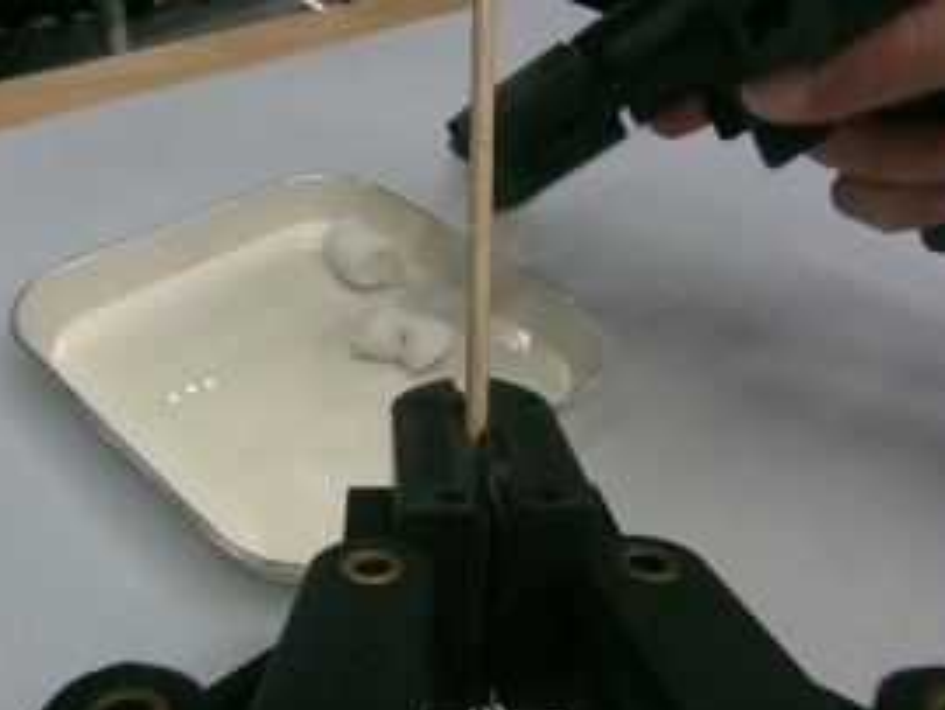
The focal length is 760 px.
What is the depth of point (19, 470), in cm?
21.5
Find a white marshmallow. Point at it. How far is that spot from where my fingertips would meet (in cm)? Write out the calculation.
Where the fingertips would meet: pixel (456, 470), depth ≈ 11.4 cm
White marshmallow: pixel (362, 257), depth ≈ 27.8 cm
Ahead = object depth − fingertip depth = 27.8 − 11.4 = 16.4 cm
Right of the fingertips ≈ -2.1 cm
Down from the fingertips ≈ -6.7 cm
Total distance = √(ahead² + right² + down²) = √(16.4² + (-2.1)² + (-6.7)²) = 17.8 cm
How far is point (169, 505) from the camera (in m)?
0.211
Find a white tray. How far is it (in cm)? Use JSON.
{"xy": [187, 327], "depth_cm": 26.1}
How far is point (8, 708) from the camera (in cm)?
16.8
